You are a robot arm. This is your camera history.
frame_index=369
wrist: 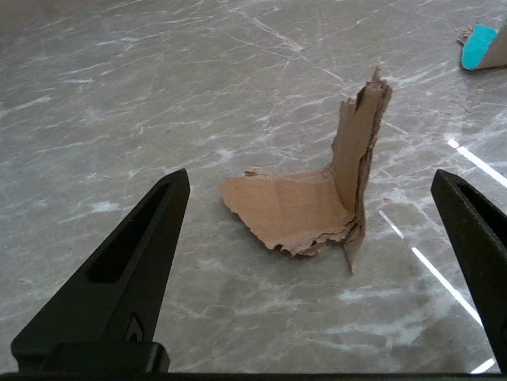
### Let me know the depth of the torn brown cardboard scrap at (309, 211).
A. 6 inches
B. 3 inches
A

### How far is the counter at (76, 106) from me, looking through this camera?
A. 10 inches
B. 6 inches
A

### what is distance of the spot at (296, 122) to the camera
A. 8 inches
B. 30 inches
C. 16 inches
A

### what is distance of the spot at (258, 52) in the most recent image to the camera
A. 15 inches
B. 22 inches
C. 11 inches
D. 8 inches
C

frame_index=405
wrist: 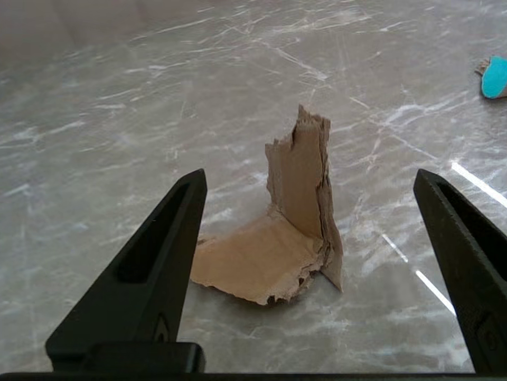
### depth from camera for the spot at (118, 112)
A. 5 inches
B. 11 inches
B

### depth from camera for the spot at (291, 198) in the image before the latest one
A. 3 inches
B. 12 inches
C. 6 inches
C

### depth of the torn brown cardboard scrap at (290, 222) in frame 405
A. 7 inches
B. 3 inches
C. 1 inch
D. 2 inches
A

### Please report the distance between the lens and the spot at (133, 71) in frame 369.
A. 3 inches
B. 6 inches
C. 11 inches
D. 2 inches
C

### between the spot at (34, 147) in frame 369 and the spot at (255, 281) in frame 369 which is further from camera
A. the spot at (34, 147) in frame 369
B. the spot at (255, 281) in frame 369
A

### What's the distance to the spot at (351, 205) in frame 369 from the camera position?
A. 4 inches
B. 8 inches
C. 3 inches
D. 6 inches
D

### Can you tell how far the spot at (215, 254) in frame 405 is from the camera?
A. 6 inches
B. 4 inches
A

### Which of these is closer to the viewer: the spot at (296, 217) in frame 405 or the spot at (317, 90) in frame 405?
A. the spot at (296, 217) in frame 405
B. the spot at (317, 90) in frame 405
A

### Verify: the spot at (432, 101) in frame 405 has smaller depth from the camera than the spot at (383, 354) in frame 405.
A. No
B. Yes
A

